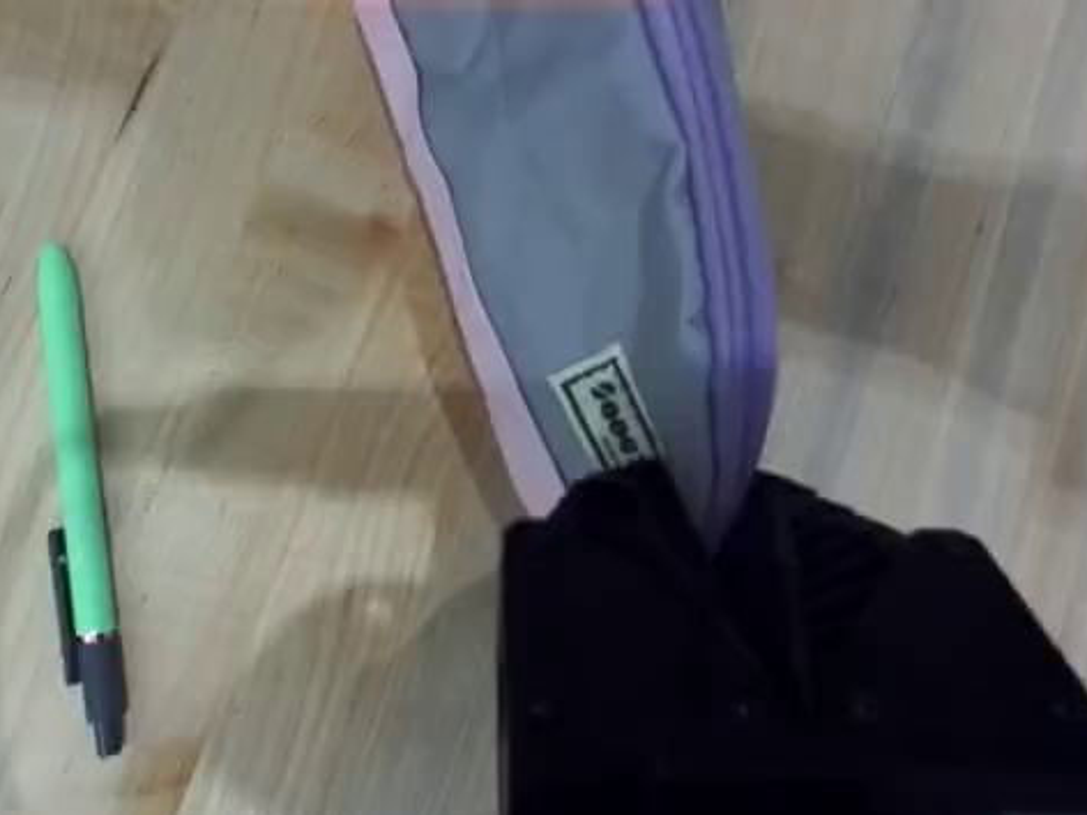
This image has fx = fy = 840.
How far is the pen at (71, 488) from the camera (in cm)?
23.8
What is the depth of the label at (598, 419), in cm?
19.5
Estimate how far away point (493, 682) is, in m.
0.252
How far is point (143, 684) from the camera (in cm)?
24.0
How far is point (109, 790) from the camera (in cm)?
23.6
